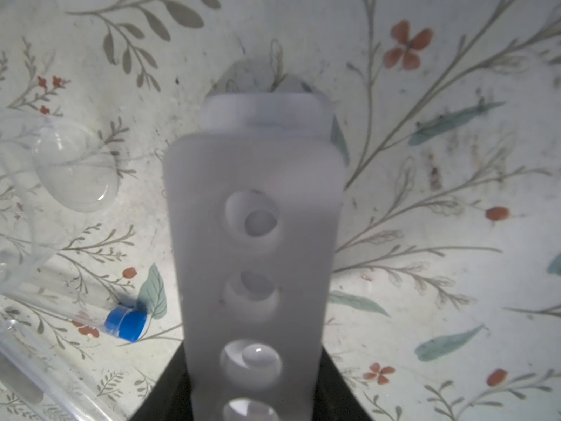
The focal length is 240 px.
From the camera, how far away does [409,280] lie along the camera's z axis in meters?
0.113

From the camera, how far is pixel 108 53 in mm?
80

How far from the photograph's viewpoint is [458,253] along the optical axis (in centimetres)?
10.8

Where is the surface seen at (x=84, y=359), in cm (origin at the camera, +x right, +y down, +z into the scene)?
(-12.3, 8.8, 13.6)

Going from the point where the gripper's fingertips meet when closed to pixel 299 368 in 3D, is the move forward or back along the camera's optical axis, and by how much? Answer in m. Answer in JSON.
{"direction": "back", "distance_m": 0.028}

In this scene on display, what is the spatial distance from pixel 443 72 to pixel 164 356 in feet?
0.591

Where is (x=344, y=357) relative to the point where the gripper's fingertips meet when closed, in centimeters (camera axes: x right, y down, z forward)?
(4.5, 2.3, 3.5)

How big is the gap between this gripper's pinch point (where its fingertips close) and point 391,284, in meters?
0.067

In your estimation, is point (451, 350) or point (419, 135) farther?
point (451, 350)

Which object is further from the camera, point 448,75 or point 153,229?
point 153,229

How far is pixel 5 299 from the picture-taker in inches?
4.75

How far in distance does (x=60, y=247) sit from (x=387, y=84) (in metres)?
0.162

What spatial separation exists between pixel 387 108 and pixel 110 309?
0.527ft

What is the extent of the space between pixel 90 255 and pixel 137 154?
0.197 ft

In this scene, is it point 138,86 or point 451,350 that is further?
point 451,350

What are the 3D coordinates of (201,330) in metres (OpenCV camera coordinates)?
(-0.021, 0.030, 0.061)

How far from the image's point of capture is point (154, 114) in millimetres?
87

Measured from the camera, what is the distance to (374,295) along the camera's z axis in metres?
0.116

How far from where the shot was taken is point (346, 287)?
0.375 feet

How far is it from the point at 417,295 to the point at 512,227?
43mm

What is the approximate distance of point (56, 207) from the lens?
0.101m

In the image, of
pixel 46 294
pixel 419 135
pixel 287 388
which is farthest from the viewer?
pixel 46 294

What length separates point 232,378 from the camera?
0.068 meters

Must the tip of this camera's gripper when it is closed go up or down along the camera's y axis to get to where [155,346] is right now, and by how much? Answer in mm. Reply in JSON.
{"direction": "down", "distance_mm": 25}

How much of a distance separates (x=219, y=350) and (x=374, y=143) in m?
0.083

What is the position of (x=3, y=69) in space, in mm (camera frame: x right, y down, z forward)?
(-111, -53, 80)

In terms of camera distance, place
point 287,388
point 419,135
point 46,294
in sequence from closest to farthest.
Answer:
point 287,388, point 419,135, point 46,294
